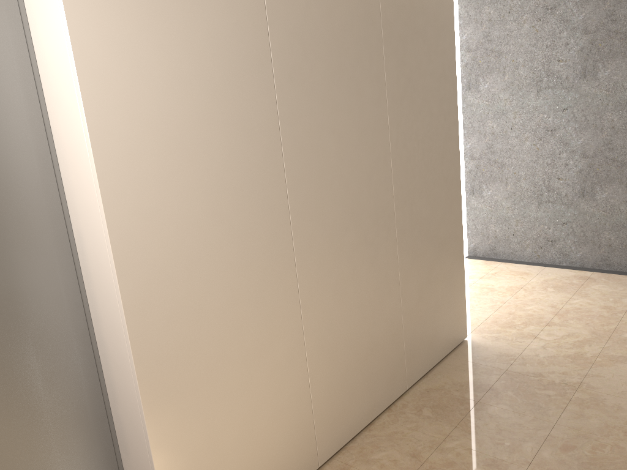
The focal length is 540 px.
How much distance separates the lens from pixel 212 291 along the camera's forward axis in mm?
1964

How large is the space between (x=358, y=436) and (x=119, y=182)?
181 centimetres

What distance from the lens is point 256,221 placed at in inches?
82.9

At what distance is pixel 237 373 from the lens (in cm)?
209

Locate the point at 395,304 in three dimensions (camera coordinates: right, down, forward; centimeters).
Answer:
(45, 38, 295)

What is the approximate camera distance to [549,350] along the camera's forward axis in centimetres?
342

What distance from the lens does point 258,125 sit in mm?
2079

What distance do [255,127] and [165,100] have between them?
1.32 ft

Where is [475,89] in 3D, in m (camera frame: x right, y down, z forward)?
(1.51, -1.36, 5.07)

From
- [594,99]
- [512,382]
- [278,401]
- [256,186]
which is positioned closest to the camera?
[256,186]

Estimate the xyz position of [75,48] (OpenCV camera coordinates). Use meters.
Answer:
(-0.67, -0.53, 1.52)

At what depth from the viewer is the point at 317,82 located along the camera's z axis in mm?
2322

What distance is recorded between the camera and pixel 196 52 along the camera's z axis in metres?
1.84

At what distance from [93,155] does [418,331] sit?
7.11 ft

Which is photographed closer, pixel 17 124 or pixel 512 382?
pixel 17 124

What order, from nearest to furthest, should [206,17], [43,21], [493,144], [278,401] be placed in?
[43,21] < [206,17] < [278,401] < [493,144]

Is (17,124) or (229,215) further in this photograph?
(229,215)

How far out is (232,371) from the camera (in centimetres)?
207

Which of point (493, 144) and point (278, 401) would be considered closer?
point (278, 401)

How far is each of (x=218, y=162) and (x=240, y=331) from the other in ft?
2.13

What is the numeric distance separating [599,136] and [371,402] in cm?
315

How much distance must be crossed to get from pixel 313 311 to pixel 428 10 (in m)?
1.79

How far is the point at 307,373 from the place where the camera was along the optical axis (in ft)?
7.91
